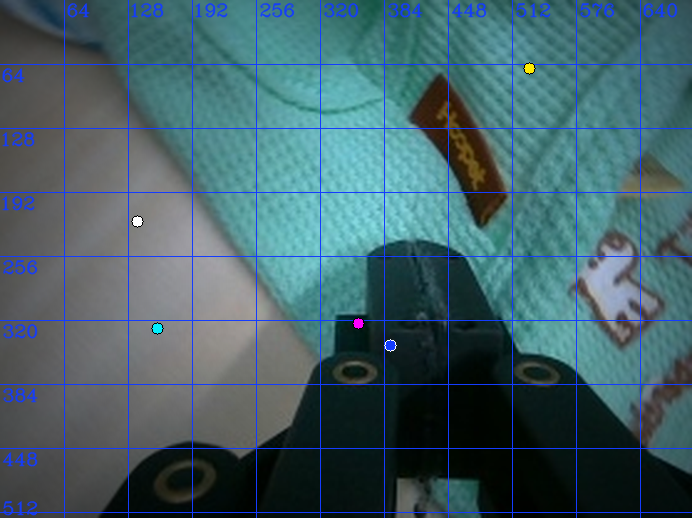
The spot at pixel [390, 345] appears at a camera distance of 2.9 in.
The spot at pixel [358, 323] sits 3.3 in from the camera.
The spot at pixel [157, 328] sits 4.2 in from the camera.
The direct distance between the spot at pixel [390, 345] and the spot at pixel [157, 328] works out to 2.2 in.
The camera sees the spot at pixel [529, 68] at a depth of 4.7 in.
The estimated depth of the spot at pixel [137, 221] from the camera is 4.4 in.
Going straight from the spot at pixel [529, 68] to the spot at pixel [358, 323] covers 3.0 in.
